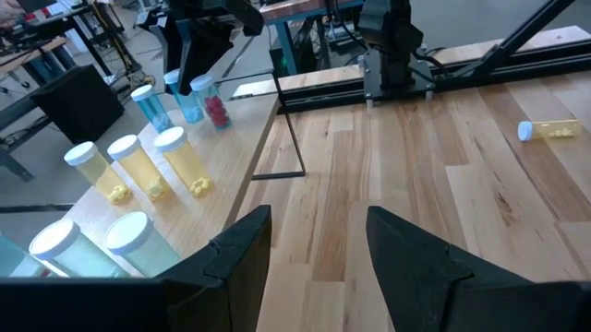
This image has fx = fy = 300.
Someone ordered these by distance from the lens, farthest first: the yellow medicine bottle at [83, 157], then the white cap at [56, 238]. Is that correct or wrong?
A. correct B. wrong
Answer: A
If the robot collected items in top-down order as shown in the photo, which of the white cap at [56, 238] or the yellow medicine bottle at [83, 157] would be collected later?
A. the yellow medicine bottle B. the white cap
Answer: B
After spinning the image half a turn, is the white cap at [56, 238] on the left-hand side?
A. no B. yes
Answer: A
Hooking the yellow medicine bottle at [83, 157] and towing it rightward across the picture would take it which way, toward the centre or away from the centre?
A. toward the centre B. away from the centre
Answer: A
